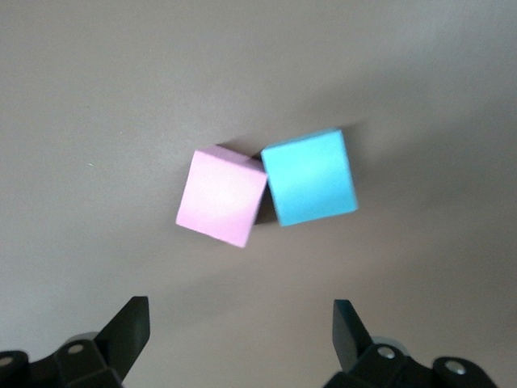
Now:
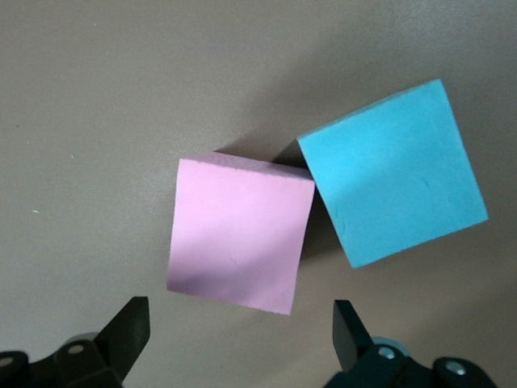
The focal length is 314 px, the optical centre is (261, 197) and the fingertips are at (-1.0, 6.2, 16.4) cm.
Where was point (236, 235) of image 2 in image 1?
[219, 198]
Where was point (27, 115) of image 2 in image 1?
[95, 100]
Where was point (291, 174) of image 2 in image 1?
[256, 168]
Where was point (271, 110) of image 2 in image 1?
[255, 124]
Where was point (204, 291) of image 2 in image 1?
[197, 227]
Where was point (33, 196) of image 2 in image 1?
[90, 154]
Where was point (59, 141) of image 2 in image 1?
[114, 120]
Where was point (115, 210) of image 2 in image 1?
[144, 172]
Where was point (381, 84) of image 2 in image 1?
[317, 122]
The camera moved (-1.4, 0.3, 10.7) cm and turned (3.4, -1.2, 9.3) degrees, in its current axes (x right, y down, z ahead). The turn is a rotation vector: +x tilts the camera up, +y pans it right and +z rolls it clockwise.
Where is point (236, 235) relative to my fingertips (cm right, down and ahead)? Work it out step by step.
Same point in image 1: (219, 198)
Lens distortion: small, but the shift is too small to rely on once the turn is undone
Depth by eye ≈ 13.8 cm
Right of the camera = (x − centre x) × depth ÷ focal length = (236 − 261) × 13.8 ÷ 314 = -1.1 cm
Down from the camera = (y − centre y) × depth ÷ focal length = (235 − 197) × 13.8 ÷ 314 = 1.7 cm
Offset = (right, down, depth) − fingertips = (-1.1, 1.7, 13.8) − (-1.0, 6.2, 16.4) = (-0.1, -4.5, -2.6) cm
Between the fingers? no
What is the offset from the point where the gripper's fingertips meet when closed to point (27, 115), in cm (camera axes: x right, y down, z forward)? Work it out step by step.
Same point in image 1: (95, 100)
Lens distortion: small
Without the rotation = (95, 100) rotated by (-3.4, 1.2, -9.3) degrees = (94, 148)
Disparity in x = 94 − 27 = 67 px
Pixels from centre = 94 − 261 = -167 px
Depth = (focal length × move right − pixels from centre × move ahead) ÷ disparity = (314 × (-1.4) − (-167) × 10.7) ÷ 67 = (-439.6 − (-1786.9)) ÷ 67 = 1347.3 ÷ 67 = 20.1 cm
Right of the camera = (x − centre x) × depth ÷ focal length = (27 − 261) × 20.1 ÷ 314 = -15.0 cm
Down from the camera = (y − centre y) × depth ÷ focal length = (115 − 197) × 20.1 ÷ 314 = -5.2 cm
Offset = (right, down, depth) − fingertips = (-15.0, -5.2, 20.1) − (-1.0, 6.2, 16.4) = (-14.0, -11.4, 3.7) cm
Between the fingers? no
